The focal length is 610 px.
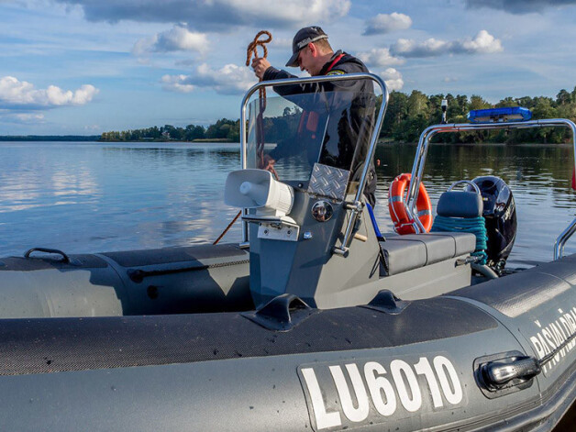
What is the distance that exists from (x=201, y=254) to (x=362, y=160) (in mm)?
1250

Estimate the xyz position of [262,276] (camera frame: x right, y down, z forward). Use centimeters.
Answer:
(-13, 31, 314)

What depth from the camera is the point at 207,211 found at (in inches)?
472

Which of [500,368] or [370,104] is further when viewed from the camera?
[370,104]

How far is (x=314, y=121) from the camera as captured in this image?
310cm

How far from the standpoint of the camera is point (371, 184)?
3.44 metres

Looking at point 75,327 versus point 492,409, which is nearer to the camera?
point 75,327

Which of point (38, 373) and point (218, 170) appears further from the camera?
point (218, 170)

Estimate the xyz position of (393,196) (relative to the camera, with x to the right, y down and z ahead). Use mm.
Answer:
(921, -169, 5387)

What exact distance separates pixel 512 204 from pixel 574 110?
6684 cm

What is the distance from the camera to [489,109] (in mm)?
4938

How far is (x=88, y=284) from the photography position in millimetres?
3221

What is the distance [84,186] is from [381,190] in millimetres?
8385

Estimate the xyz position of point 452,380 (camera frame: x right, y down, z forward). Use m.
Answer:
(0.66, 0.66, 2.47)

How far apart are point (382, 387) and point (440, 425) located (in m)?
0.32

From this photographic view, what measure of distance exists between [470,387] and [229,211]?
31.2 feet

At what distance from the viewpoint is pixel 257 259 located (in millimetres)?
3182

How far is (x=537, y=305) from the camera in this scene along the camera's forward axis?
321 centimetres

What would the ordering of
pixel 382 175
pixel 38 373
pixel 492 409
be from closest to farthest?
1. pixel 38 373
2. pixel 492 409
3. pixel 382 175

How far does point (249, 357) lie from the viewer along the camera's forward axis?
213 centimetres

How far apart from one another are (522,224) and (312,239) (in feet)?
28.7

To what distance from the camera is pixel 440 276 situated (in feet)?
13.5

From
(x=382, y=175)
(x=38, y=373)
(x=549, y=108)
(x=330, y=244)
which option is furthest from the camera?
(x=549, y=108)
